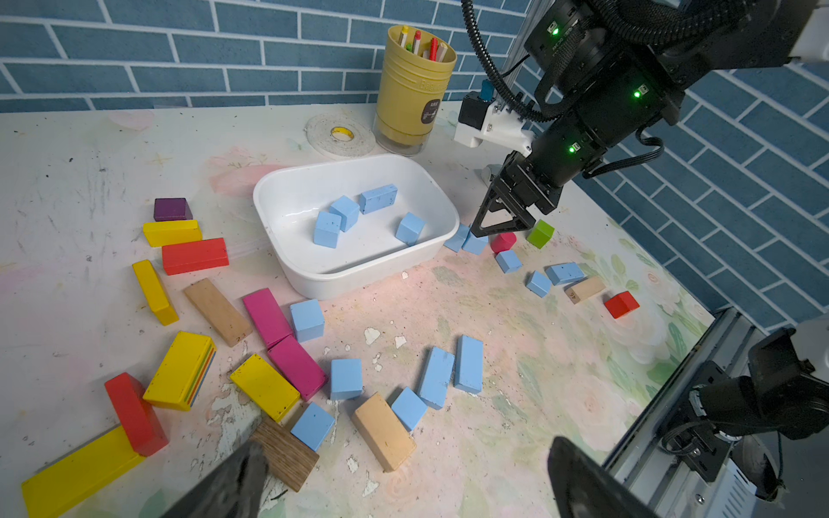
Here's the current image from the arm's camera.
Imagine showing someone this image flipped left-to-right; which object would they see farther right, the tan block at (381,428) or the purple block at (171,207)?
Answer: the purple block
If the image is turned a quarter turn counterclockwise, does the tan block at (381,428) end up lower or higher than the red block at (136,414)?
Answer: higher
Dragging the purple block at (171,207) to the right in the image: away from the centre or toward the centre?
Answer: toward the centre
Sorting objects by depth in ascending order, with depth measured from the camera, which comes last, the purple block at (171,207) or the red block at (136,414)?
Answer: the purple block
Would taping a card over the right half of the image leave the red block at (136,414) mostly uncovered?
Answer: yes
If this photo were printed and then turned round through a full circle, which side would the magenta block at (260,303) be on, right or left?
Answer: left
